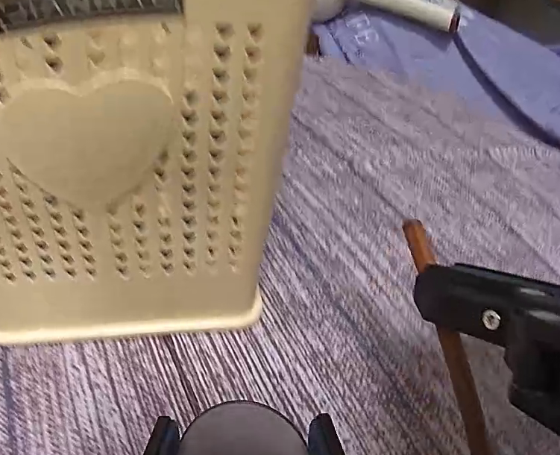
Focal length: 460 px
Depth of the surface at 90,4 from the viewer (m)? 0.106 m
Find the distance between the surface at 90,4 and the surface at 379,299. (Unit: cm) 18.9 cm
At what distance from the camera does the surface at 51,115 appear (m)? 0.123 m
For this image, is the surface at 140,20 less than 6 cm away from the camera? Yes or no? no
